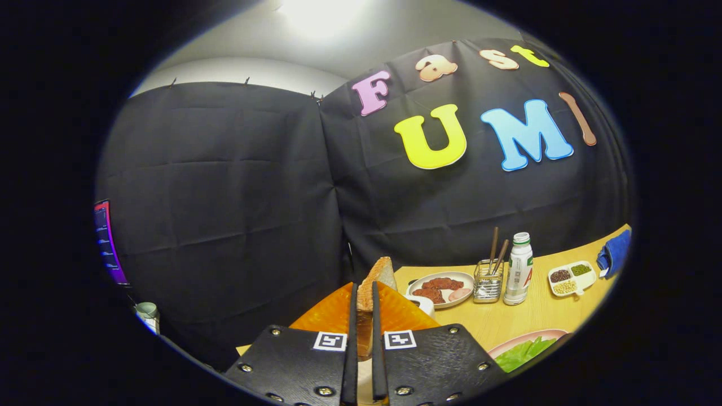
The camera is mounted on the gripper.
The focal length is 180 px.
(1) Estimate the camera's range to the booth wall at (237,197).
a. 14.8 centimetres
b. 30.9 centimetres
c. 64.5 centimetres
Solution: c.
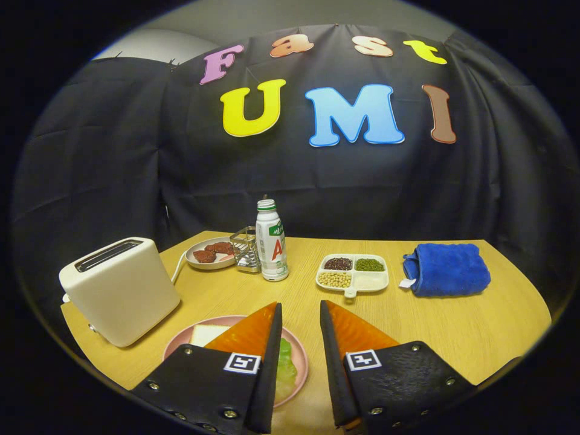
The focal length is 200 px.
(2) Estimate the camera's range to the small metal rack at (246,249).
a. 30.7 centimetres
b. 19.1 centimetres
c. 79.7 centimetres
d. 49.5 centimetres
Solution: d.
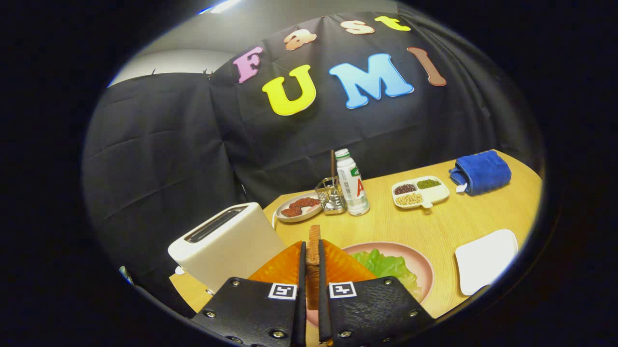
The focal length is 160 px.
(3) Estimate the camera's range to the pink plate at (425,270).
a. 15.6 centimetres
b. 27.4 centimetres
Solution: a.
